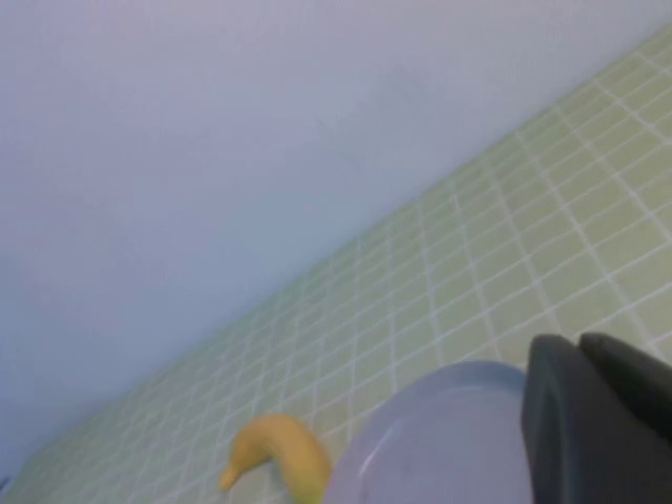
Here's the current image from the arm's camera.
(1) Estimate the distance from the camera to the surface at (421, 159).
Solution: About 829 millimetres.
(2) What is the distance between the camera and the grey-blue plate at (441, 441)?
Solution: Its depth is about 456 millimetres.
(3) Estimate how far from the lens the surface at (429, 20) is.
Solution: It's 745 millimetres away.
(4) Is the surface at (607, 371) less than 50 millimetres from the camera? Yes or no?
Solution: no
